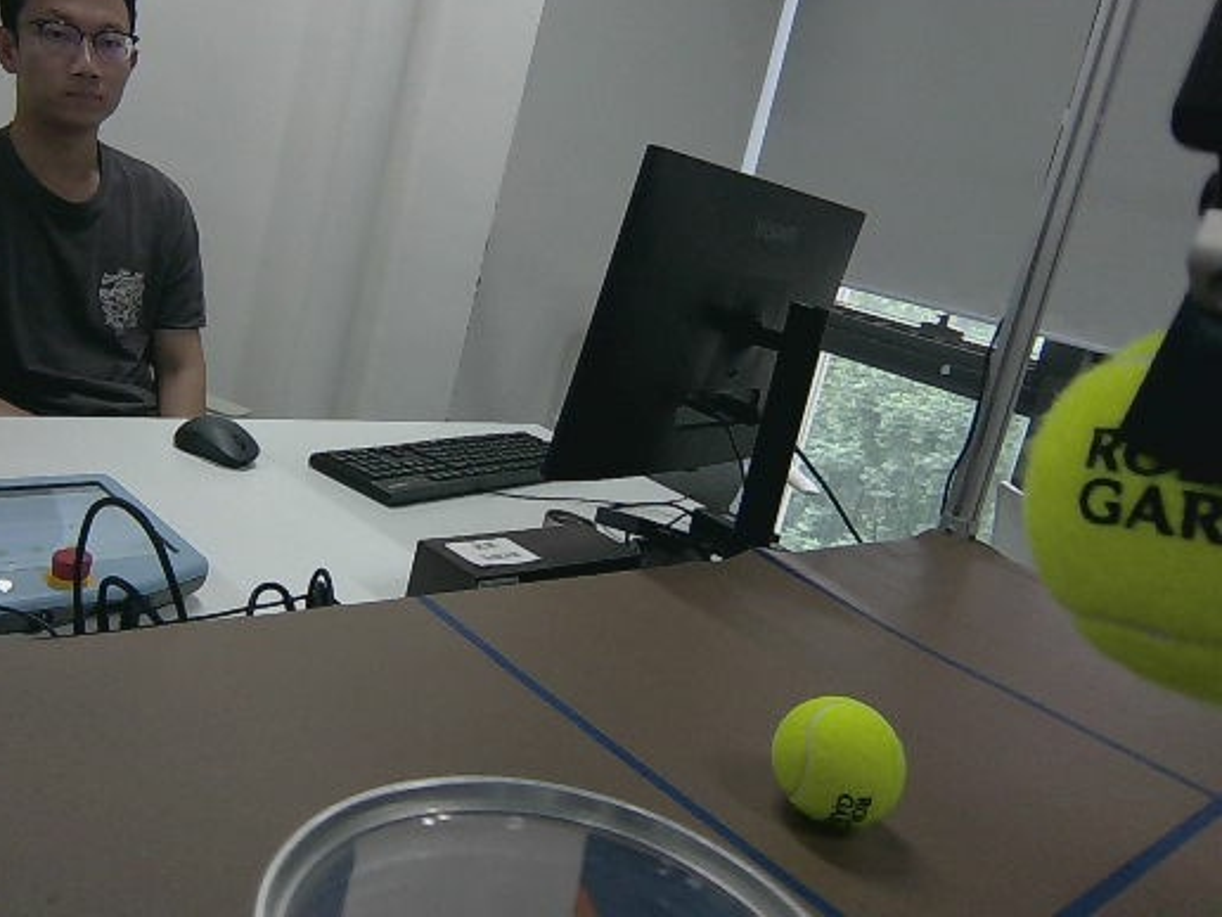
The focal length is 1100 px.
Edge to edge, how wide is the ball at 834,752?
Approx. 6.8cm.
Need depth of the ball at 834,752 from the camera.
Approx. 57.6cm.
